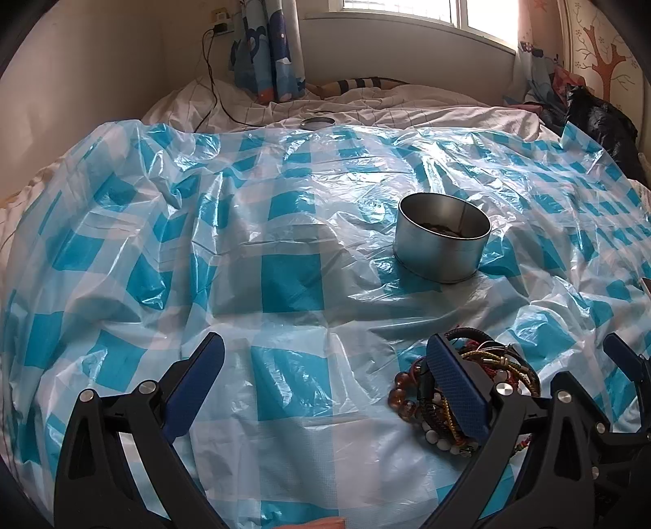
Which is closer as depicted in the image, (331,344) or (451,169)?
(331,344)

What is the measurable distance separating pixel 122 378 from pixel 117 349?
3.3 centimetres

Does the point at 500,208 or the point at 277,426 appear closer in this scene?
the point at 277,426

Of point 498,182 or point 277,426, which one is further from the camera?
point 498,182

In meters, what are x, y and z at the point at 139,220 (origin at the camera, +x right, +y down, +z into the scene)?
(-0.235, -0.057, 0.256)

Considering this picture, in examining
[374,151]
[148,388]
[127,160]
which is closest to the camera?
[148,388]

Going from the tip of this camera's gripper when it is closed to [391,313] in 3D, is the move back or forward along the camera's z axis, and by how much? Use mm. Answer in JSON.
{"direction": "forward", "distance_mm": 71}

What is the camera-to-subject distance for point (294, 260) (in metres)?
0.240

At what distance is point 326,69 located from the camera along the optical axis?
814 millimetres

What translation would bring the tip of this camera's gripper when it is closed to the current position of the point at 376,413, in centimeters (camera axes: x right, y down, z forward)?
(3.3, 5.6, 0.2)

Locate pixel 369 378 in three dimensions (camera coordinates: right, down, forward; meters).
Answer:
(0.032, 0.078, 0.159)

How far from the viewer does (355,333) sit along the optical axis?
7.60 inches

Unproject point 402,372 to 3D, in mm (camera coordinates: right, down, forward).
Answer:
(55, 75, 159)

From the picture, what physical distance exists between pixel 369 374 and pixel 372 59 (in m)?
1.163

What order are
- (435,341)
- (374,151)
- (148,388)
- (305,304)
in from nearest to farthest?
(148,388) → (435,341) → (305,304) → (374,151)

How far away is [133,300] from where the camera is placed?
0.205 m

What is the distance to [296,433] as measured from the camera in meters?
0.117

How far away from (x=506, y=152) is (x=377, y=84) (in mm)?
649

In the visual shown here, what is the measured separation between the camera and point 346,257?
0.785 feet

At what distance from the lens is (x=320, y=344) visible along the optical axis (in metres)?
0.183

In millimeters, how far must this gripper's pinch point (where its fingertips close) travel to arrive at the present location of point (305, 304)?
93

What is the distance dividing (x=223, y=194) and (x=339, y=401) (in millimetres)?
291

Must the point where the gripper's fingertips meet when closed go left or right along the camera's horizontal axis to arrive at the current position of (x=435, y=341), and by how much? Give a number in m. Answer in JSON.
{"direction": "right", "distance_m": 0.051}

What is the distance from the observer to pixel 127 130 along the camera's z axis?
0.253 m

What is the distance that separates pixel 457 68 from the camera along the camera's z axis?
2.584 feet

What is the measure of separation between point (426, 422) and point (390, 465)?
3.6cm

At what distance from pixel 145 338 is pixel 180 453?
0.123 m
